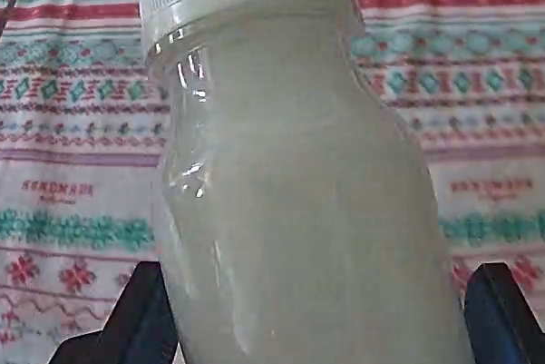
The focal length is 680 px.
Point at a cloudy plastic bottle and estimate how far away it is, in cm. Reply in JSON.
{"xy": [304, 256], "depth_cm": 8.8}
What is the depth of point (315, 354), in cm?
8.4
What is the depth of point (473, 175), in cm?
32.2
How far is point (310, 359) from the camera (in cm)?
8.4
